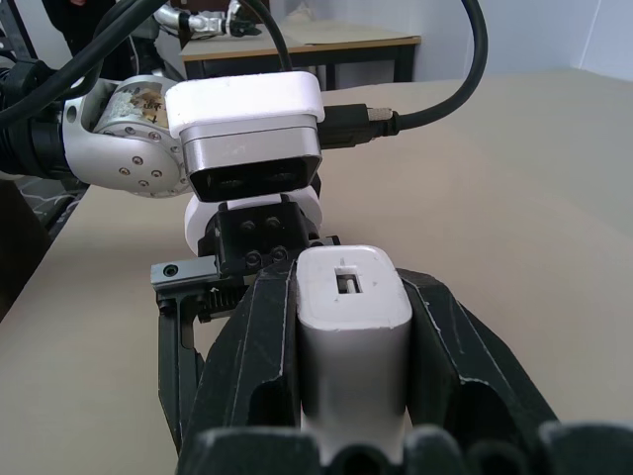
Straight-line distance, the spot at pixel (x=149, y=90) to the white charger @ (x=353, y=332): 204 mm.
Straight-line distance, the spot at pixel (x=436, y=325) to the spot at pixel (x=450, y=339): 4 mm.
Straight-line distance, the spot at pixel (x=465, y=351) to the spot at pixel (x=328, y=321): 23 mm.
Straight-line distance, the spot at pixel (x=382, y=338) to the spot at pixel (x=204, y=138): 76 mm.
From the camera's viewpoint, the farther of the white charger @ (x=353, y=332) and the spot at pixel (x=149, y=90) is the spot at pixel (x=149, y=90).
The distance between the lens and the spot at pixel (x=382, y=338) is 69 mm.
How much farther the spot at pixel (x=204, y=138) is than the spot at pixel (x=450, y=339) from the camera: 47 mm.
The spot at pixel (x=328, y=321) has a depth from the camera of 70 mm.
